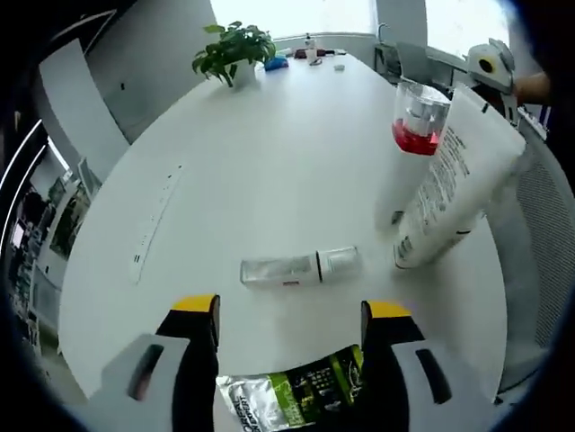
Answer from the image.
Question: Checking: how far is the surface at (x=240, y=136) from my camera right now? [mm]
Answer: 395 millimeters.

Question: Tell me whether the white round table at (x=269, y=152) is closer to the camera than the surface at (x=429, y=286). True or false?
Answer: False.

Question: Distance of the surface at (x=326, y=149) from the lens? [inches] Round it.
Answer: 12 inches.

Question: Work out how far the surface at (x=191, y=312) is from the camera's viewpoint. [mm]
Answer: 80 millimeters.

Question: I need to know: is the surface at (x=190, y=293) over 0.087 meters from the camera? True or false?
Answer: True.

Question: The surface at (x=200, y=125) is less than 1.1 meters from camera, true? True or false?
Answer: True.

